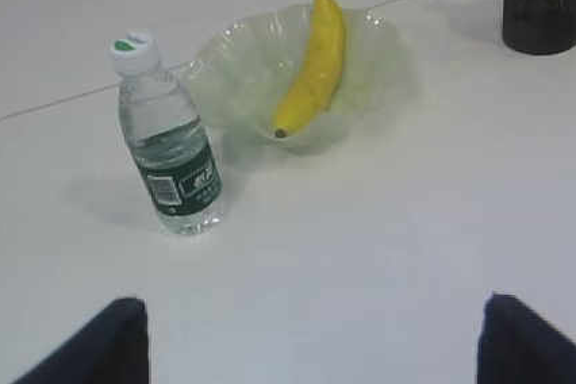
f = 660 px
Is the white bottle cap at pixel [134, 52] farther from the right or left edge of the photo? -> right
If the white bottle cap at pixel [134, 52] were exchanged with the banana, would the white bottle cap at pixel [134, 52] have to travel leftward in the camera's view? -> no
